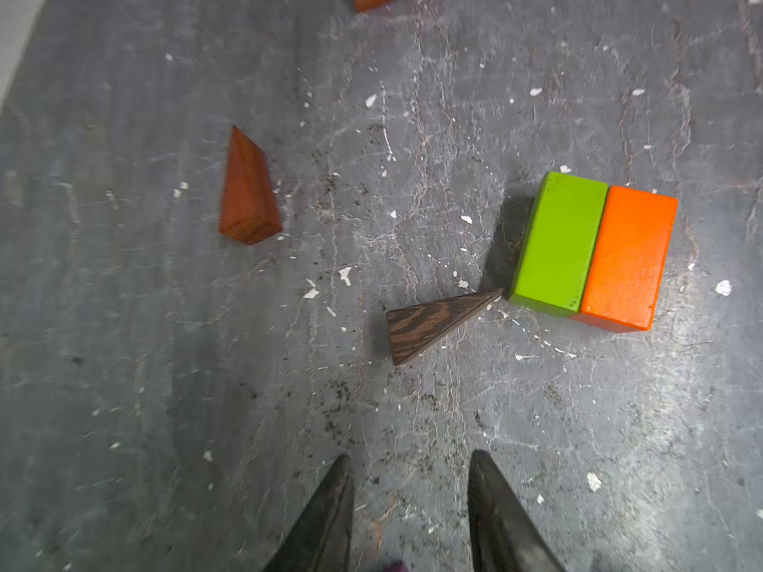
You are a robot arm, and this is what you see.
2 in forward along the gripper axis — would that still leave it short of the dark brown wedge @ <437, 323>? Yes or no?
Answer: yes
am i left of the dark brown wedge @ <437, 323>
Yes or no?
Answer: yes
